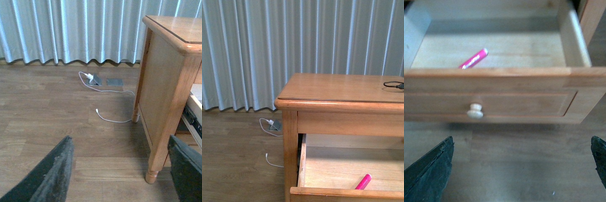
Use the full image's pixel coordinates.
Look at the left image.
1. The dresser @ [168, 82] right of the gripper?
Yes.
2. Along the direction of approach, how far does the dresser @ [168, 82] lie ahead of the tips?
369 millimeters.
